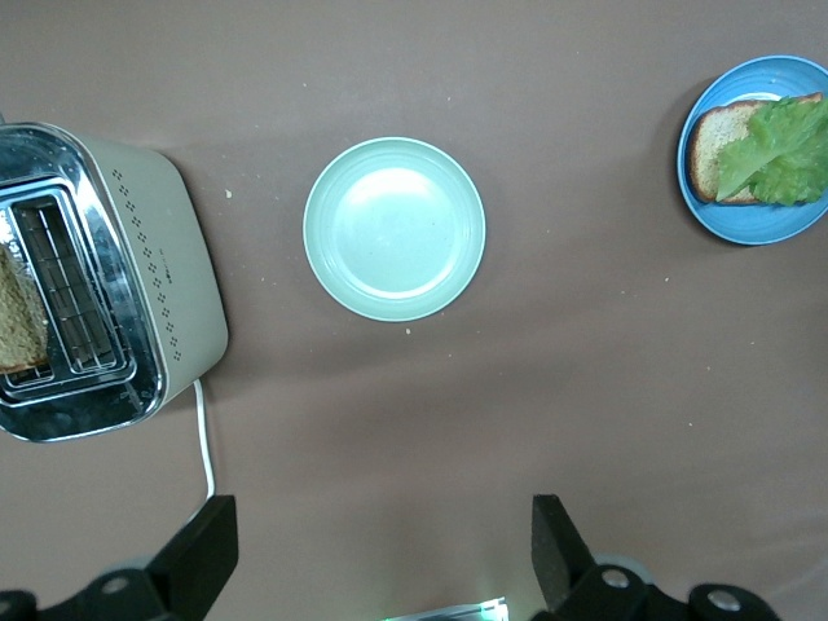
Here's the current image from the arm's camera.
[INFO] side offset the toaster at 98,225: Left: 0.24 meters
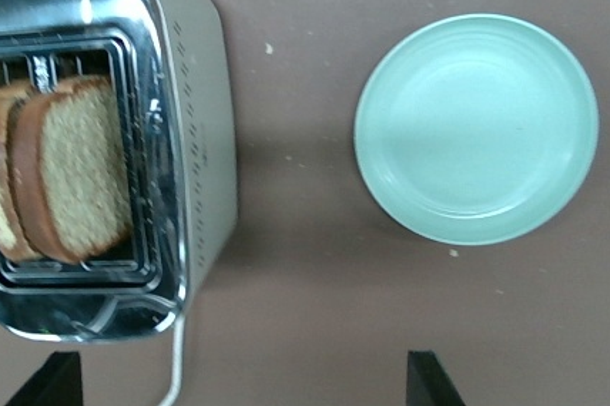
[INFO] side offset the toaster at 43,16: Left: 0.13 meters
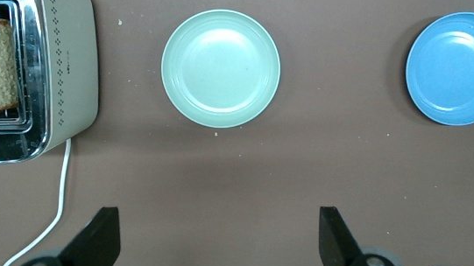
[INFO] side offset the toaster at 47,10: Left: 0.23 meters
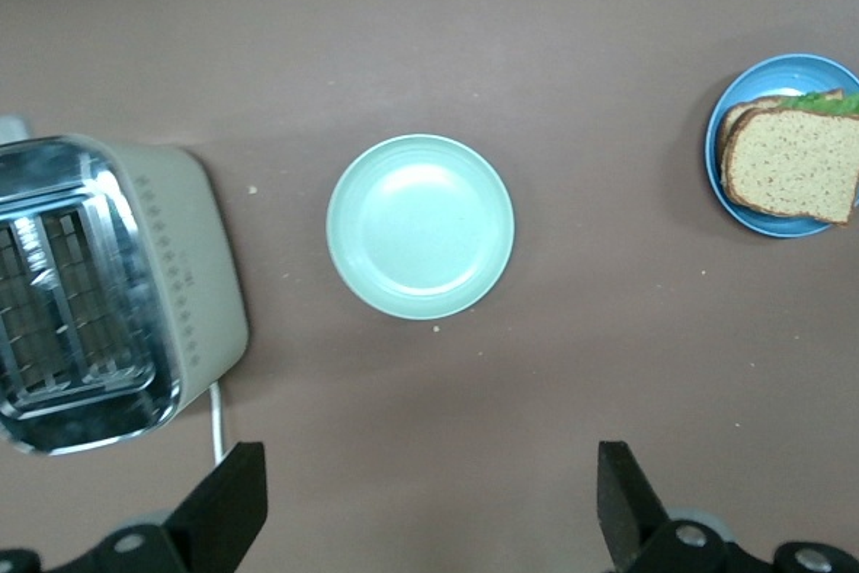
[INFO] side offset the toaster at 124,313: Left: 0.27 meters
